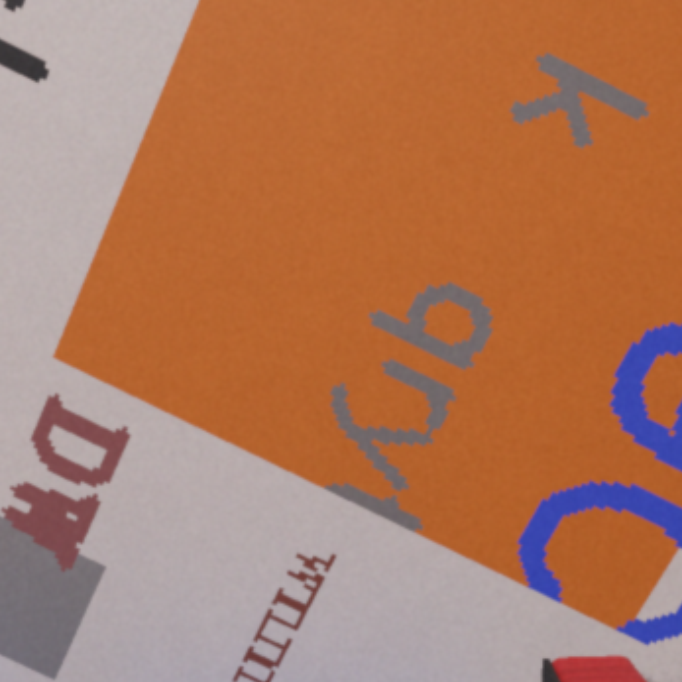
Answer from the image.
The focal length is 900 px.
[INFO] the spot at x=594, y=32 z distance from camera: 11 cm
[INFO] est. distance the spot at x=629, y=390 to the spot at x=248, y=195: 5 cm
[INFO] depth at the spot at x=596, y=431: 12 cm
